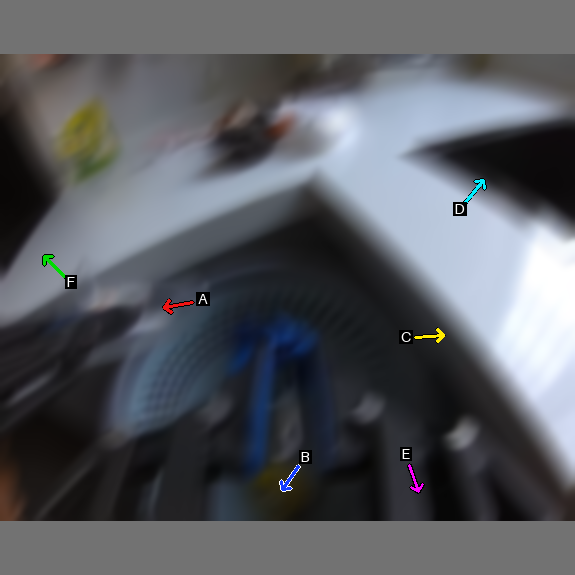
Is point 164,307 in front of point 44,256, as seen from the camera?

Yes

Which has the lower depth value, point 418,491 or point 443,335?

point 418,491

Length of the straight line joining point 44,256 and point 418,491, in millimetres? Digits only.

475

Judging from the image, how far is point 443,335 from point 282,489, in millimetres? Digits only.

312

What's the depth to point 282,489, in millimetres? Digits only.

330

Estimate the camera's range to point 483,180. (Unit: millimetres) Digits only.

191

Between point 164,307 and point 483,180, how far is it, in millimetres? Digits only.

254

